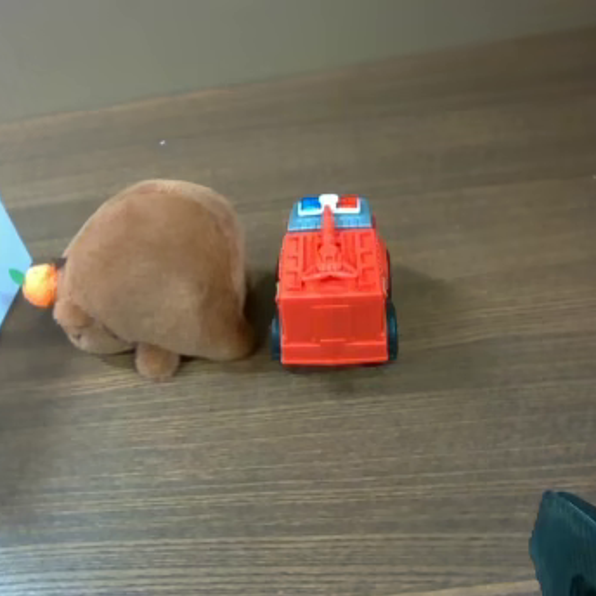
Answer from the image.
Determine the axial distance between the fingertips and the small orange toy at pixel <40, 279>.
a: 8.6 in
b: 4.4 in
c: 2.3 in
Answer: a
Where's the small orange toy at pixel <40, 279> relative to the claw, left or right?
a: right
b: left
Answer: b
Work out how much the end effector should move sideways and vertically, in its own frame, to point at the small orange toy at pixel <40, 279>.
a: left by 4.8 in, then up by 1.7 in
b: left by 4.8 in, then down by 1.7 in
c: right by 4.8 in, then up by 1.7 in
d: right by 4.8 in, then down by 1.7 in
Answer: b
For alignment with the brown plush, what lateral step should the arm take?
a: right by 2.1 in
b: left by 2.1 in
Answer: b
